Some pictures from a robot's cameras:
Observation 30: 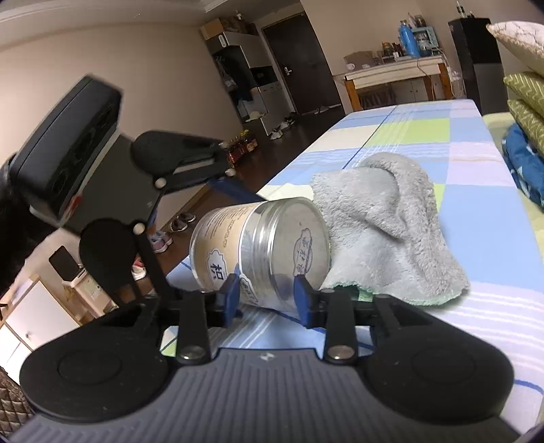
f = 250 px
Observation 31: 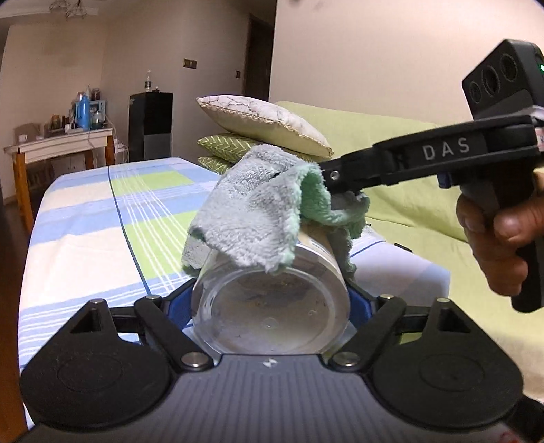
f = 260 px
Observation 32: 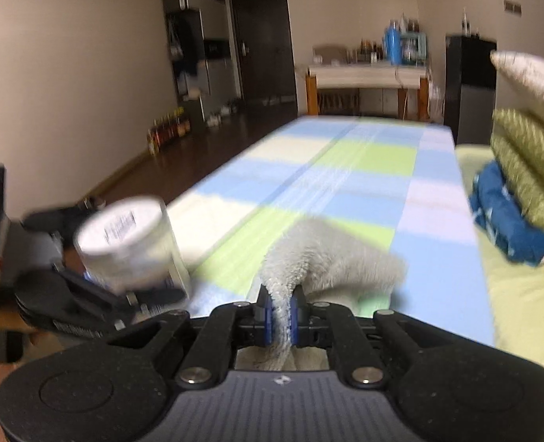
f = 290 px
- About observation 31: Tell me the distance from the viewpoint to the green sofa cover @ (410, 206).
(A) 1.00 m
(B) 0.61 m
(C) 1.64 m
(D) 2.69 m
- A
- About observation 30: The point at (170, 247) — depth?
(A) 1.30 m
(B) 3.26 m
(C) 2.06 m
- C
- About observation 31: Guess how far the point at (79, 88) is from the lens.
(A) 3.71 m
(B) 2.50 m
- B
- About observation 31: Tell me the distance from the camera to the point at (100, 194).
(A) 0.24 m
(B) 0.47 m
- B
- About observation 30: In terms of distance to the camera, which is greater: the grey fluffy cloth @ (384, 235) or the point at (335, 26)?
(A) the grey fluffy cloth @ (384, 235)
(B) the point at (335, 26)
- B
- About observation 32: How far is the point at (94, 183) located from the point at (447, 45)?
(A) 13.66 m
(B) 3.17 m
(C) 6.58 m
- B
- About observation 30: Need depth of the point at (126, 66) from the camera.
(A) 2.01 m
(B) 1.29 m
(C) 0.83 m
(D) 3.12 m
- A
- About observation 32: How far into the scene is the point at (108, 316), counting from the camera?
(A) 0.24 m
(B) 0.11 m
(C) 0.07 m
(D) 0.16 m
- D
